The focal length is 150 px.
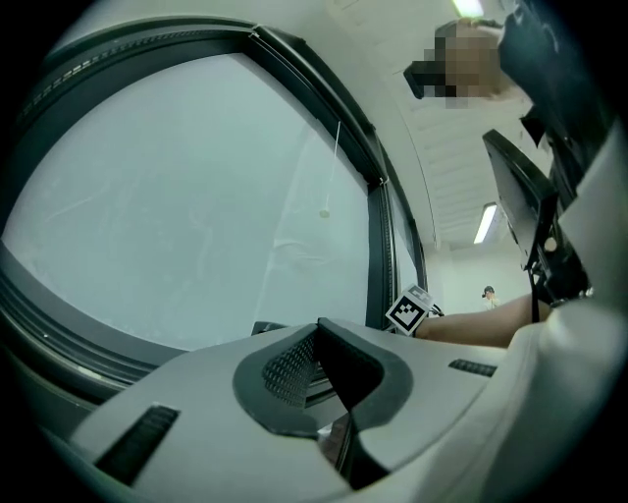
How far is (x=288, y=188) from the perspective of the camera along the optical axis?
30.0 centimetres

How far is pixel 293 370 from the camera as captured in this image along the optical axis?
73 mm

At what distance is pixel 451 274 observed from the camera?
7.452 ft

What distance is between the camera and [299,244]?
0.30 meters

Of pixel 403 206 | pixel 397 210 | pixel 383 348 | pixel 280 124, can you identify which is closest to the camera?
pixel 383 348

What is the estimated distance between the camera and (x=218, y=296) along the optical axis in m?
0.17

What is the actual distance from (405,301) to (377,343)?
225 mm

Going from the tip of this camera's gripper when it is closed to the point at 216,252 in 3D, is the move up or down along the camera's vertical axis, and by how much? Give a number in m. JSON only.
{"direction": "up", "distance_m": 0.051}

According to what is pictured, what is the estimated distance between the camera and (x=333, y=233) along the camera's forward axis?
392mm

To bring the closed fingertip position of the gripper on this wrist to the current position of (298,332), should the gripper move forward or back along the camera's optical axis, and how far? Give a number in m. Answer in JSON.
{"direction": "back", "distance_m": 0.019}

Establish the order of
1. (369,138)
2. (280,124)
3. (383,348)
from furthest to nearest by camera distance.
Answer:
(369,138) → (280,124) → (383,348)

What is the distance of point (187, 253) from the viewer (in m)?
0.15

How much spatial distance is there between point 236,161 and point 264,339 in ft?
0.89

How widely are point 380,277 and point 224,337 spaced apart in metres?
0.47

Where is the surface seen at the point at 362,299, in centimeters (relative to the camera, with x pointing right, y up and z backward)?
(15.2, -15.6, -45.5)

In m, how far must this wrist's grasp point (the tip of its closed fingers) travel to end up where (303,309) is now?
0.18

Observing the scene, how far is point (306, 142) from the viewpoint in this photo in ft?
1.24

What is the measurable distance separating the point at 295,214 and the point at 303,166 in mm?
148

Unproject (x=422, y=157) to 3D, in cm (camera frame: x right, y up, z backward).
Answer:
(115.0, 100.8, -123.5)

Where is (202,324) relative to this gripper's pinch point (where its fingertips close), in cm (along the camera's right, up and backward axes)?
(-15.0, -3.9, -3.8)

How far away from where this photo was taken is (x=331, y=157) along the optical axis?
1.537 feet

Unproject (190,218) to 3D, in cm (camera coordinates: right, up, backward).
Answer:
(-16.4, 4.3, -15.8)

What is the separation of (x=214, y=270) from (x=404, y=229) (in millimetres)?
1953

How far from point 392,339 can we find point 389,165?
1705 millimetres

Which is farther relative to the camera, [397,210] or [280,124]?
[397,210]

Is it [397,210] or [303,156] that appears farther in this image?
[397,210]

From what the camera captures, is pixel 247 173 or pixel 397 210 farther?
pixel 397 210
